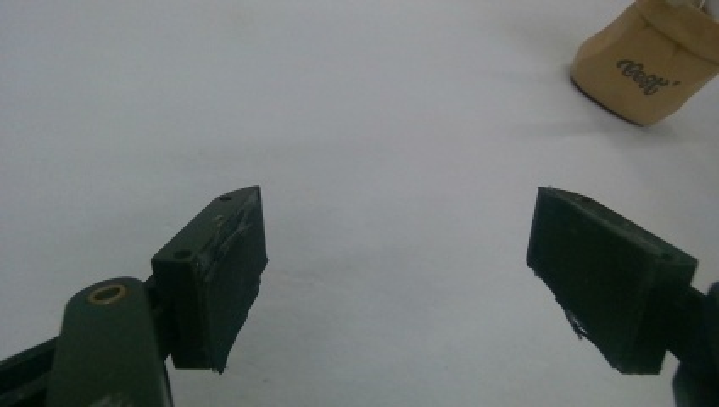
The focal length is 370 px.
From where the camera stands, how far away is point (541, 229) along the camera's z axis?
0.093m

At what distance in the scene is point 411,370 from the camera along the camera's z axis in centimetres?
13.8

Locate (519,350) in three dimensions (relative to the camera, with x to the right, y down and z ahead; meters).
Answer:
(0.067, 0.061, 0.153)

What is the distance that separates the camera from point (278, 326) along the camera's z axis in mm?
134

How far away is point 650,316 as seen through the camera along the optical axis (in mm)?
67

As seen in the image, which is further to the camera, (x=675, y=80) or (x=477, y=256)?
(x=675, y=80)

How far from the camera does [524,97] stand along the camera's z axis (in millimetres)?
265

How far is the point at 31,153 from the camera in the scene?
0.145 m

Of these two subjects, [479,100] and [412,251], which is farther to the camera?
[479,100]

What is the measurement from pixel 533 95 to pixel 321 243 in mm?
207

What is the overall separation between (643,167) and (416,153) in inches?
6.96

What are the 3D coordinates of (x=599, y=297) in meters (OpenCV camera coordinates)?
(0.050, 0.019, 0.076)

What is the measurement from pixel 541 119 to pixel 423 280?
165 millimetres

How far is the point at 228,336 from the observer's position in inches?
2.90

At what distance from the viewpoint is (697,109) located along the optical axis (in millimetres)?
333

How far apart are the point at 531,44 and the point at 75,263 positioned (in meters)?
0.349
